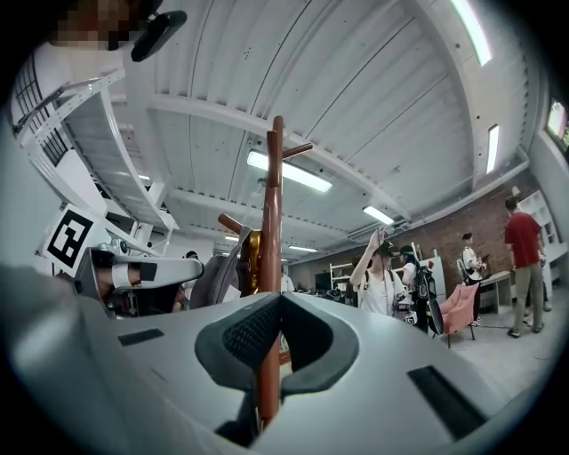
Depth reading at point (372, 149) (meters)? Leave out the unit.
1.53
Depth reading at point (183, 131) (meters)? Leave out the unit.
1.34
Depth reading at point (212, 179) (meters)? Leave out the unit.
2.22
Depth reading at point (207, 122) (meters)? Leave out the unit.
1.28
Depth reading at point (163, 195) (meters)? Leave out the unit.
1.89
Depth reading at point (385, 136) (meters)? Leave out the unit.
1.31
For this image, is point (338, 109) less than 0.8 meters away from the camera?
no
